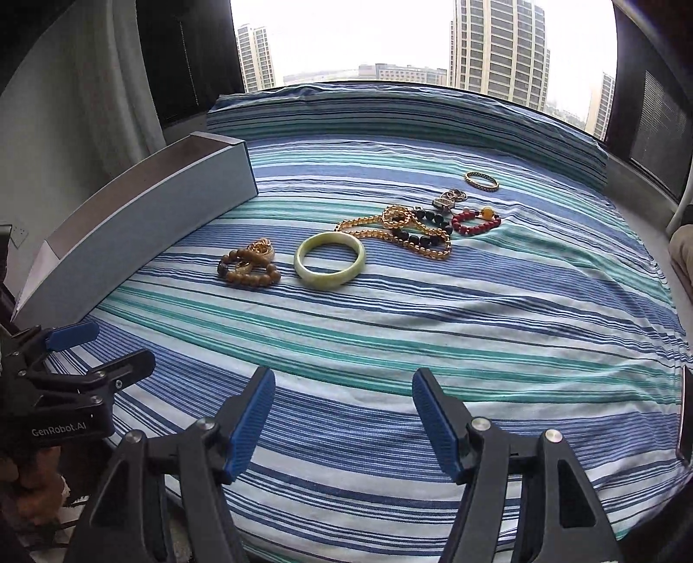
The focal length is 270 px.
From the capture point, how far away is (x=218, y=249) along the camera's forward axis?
316 millimetres

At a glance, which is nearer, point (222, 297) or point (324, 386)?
point (324, 386)

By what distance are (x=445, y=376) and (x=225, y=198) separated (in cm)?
37.7

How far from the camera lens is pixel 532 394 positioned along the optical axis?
6.76 inches

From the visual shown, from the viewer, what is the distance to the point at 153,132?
1.983ft

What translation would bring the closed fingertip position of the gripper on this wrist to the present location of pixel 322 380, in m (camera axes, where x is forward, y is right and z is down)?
(0.073, -0.017, 0.028)

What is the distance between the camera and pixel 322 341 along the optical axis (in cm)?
22.5

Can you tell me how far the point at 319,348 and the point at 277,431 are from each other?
7.7 cm

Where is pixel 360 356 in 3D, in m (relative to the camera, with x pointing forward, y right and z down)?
(0.214, 0.014, 0.047)

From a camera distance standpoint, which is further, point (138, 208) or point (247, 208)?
point (247, 208)

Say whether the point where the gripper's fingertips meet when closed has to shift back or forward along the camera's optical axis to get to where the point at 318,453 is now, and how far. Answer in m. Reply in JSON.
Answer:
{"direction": "forward", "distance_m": 0.037}

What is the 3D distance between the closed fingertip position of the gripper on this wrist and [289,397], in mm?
87

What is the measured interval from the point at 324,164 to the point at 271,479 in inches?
19.13

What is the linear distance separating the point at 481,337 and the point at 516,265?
0.120 meters

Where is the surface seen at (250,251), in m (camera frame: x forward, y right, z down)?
(0.284, -0.105, -0.053)

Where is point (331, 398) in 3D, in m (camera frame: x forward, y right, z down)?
(0.194, -0.009, 0.076)

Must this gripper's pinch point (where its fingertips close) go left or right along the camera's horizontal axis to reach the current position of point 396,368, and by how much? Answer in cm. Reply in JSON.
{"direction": "right", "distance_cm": 4.1}

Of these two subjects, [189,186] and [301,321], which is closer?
[301,321]

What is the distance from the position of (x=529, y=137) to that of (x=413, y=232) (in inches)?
19.82

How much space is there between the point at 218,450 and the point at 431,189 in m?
0.414

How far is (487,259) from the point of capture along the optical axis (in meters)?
0.273

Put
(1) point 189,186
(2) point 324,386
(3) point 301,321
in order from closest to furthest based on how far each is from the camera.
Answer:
(2) point 324,386 → (3) point 301,321 → (1) point 189,186

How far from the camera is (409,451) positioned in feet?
0.533

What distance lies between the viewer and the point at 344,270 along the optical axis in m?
0.259

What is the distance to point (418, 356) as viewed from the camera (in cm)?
21.0

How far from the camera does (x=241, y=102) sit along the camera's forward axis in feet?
1.923

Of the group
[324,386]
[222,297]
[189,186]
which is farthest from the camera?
[189,186]
